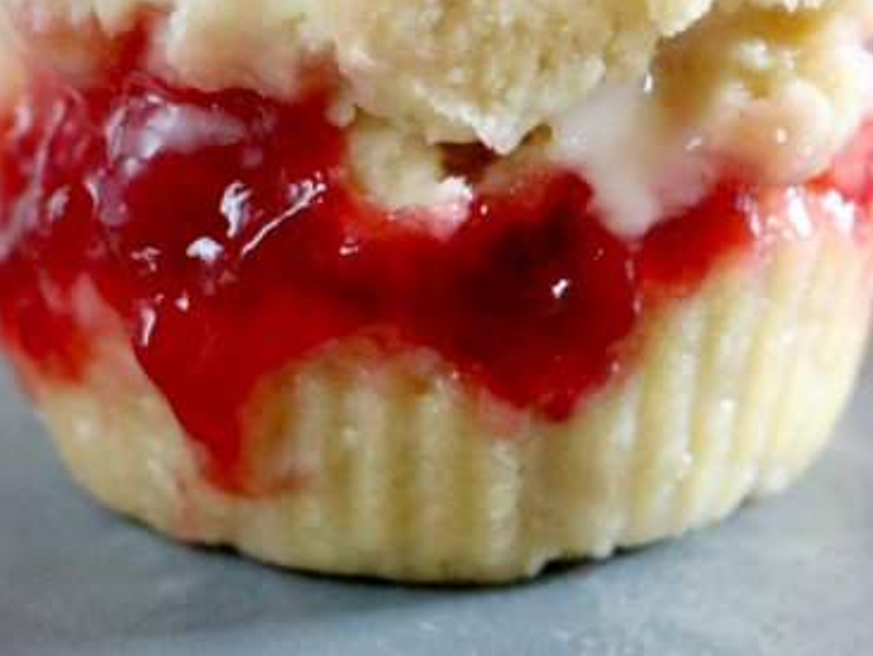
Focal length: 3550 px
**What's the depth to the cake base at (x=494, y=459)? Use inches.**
9.7 in or so.

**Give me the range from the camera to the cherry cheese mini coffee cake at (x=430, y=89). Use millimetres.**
Somewhere near 233 mm.

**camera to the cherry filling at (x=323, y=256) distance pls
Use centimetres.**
I'd estimate 24.0 cm.

